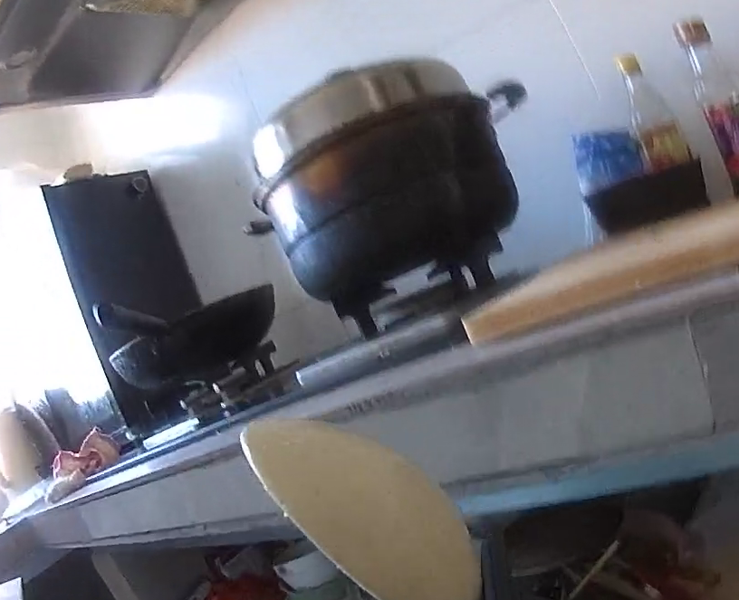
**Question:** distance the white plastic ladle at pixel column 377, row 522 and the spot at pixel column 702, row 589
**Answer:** Roughly 493mm

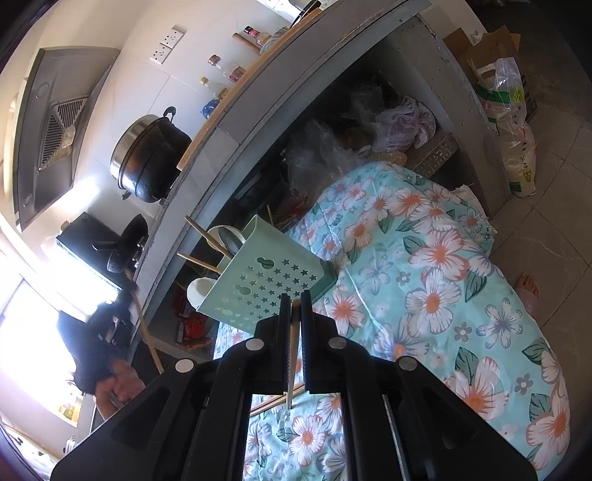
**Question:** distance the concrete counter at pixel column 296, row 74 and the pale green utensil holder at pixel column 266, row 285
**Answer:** Roughly 349mm

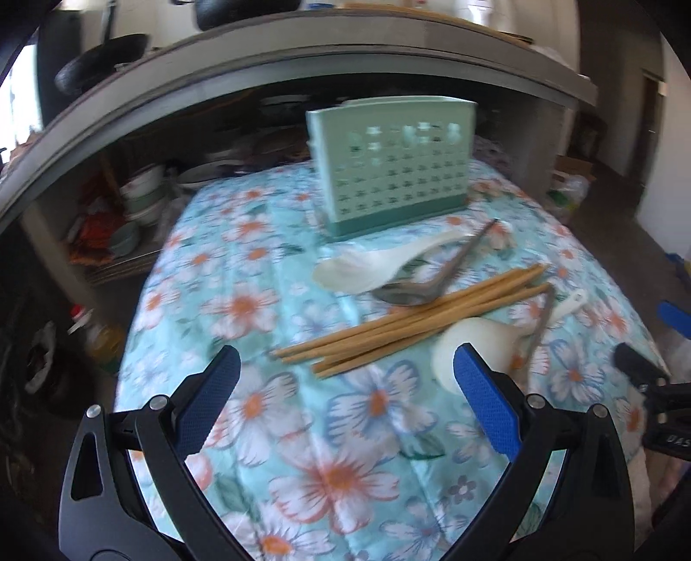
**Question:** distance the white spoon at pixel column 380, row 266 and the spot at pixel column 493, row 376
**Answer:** Roughly 174mm

